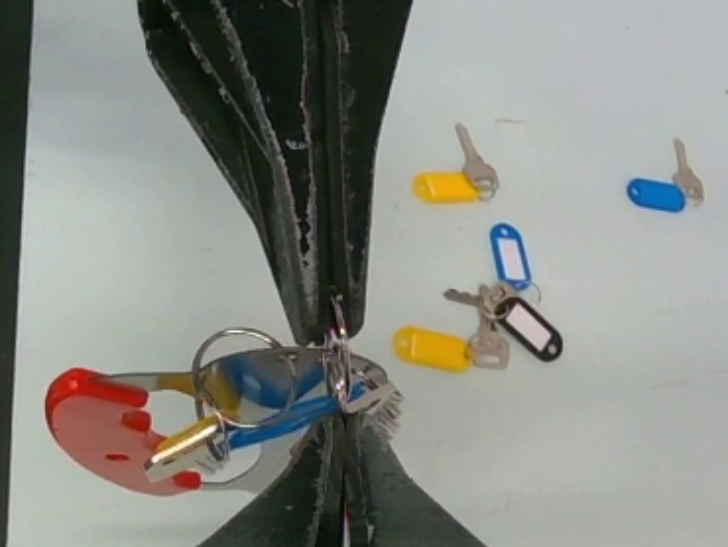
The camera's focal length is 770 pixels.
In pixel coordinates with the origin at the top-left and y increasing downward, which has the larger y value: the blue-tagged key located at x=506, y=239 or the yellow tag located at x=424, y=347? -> the yellow tag
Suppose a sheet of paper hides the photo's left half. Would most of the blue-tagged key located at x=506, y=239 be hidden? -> no
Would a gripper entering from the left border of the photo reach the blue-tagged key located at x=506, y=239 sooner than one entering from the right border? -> no
